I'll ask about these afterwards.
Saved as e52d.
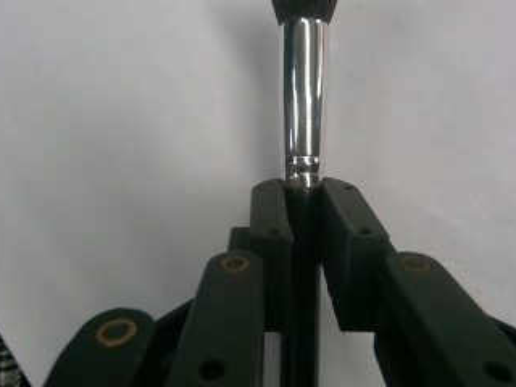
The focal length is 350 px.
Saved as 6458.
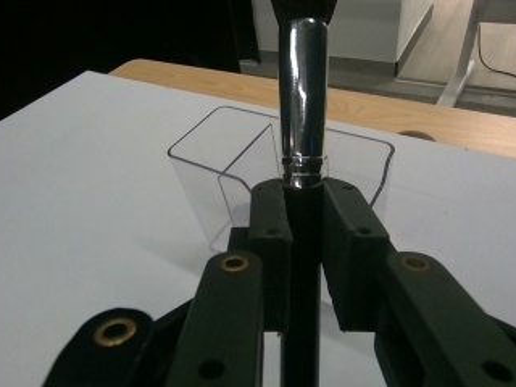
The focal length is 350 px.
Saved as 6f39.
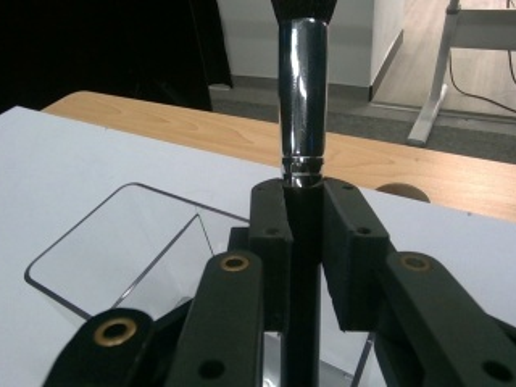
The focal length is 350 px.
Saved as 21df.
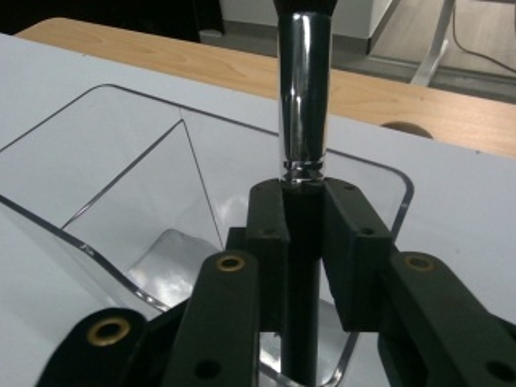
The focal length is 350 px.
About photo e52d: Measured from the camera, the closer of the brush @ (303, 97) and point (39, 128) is the brush @ (303, 97).
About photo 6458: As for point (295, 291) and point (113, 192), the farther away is point (113, 192).
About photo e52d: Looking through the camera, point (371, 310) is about 7.4 centimetres away.
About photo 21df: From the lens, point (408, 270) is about 6.9 centimetres away.
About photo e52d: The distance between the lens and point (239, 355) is 4.9 centimetres.
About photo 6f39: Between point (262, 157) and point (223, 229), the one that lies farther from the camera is point (262, 157).
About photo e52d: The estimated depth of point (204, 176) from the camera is 13.4 centimetres.
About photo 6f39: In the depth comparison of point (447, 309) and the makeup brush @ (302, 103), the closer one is point (447, 309).
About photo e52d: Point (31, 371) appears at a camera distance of 13.2 centimetres.
